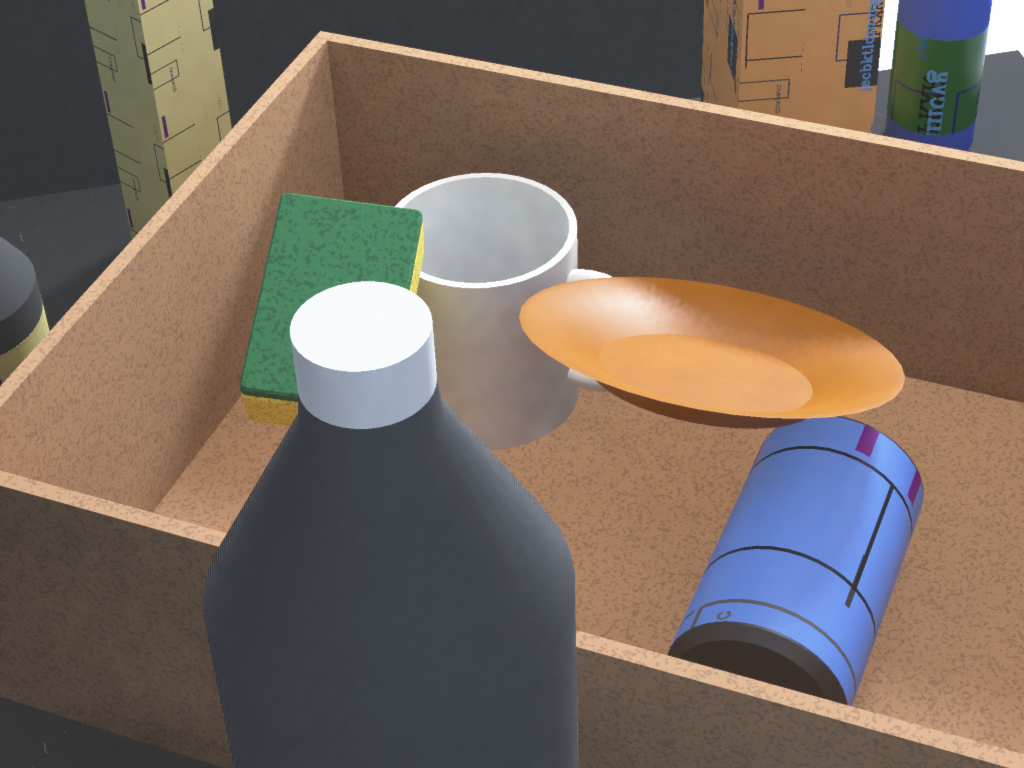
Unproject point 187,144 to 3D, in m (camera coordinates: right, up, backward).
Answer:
(-0.149, 0.110, -0.910)

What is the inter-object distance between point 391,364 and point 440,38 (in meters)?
0.972

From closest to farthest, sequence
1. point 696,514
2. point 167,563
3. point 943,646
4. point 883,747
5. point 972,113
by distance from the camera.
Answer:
point 883,747, point 167,563, point 943,646, point 696,514, point 972,113

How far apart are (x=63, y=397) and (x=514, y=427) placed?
0.196 metres

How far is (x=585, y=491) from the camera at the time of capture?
2.689 ft

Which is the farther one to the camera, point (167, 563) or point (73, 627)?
point (73, 627)

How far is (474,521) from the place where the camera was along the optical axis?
1.427ft

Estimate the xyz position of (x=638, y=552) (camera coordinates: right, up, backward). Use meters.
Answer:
(0.051, -0.067, -0.792)

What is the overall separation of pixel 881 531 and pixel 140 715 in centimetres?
27.8

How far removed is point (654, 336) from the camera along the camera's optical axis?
0.781 m

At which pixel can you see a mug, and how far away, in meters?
(485,316), 0.793 meters

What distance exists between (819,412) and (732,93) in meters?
0.277

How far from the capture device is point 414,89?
872mm

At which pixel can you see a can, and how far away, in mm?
(807, 560), 695 mm

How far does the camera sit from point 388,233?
0.765 metres

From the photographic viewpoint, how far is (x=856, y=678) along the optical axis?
0.688 meters

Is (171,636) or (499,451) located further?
(499,451)

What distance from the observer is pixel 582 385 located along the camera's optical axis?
0.839 meters

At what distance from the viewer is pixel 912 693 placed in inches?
28.83
